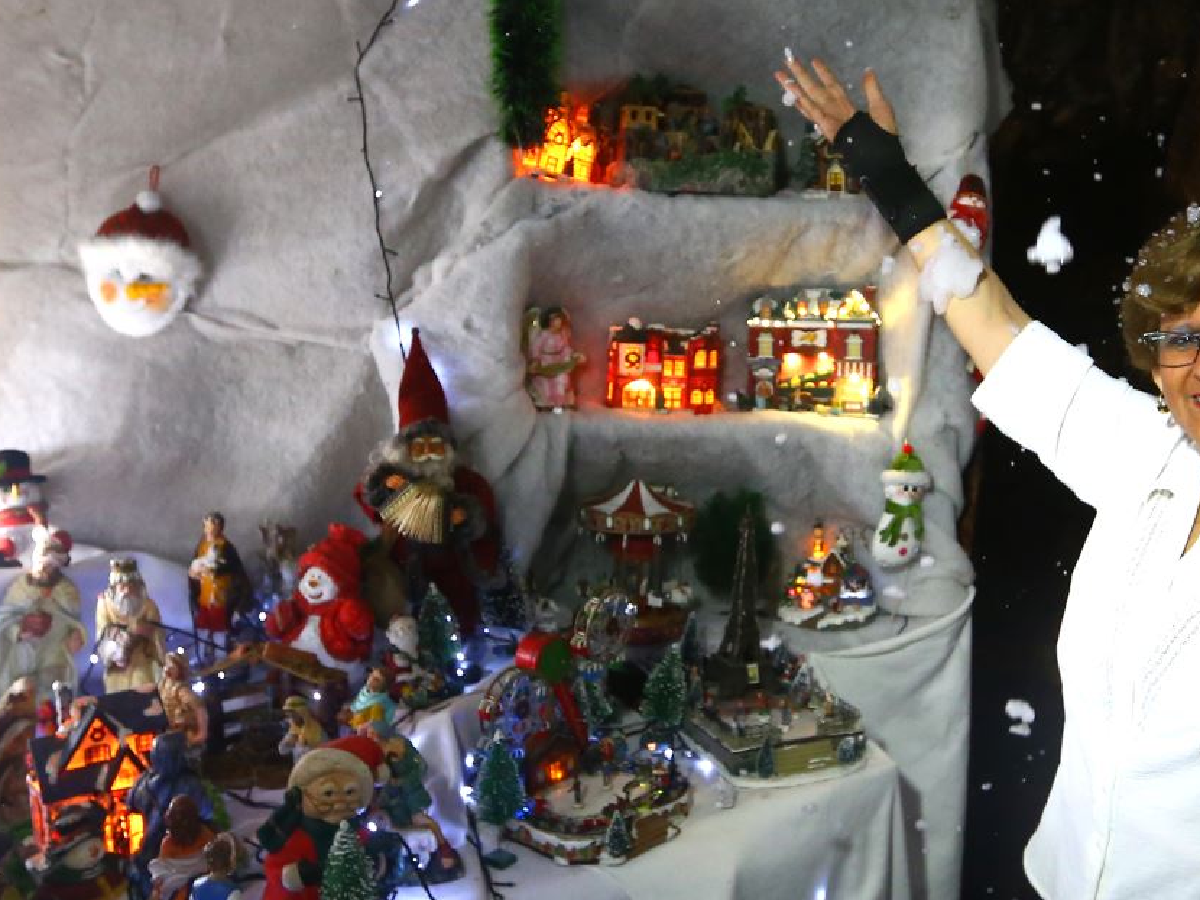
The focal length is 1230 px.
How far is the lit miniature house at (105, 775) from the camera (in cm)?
211.1
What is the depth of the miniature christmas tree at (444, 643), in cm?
290.4
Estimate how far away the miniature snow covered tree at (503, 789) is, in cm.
252.5
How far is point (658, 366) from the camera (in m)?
3.666
